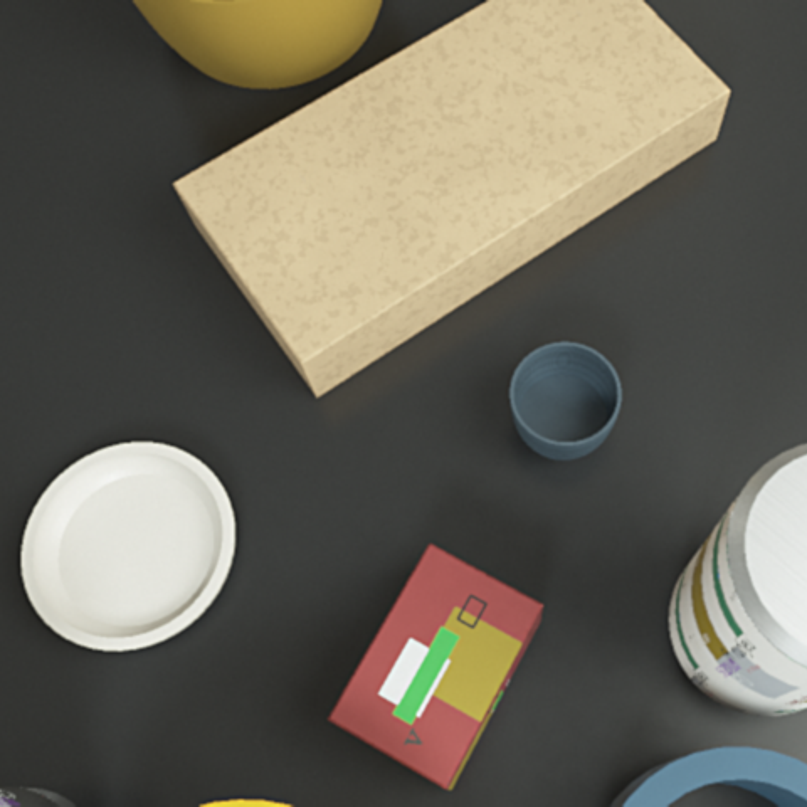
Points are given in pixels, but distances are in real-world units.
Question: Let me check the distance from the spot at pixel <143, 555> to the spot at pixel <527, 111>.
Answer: 0.235 m

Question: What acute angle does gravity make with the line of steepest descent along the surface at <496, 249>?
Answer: 1°

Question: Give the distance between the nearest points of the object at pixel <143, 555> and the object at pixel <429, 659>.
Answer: 0.065 m

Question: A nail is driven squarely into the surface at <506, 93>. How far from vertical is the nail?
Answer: 0°

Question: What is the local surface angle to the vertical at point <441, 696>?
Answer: 90°

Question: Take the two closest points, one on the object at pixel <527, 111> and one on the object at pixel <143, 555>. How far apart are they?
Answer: 0.051 m

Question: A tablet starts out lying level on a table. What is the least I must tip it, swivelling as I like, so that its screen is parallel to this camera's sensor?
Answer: 22°

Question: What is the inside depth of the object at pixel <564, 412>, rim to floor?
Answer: 0.025 m

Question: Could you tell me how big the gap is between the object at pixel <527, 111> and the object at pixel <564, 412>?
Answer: 0.045 m

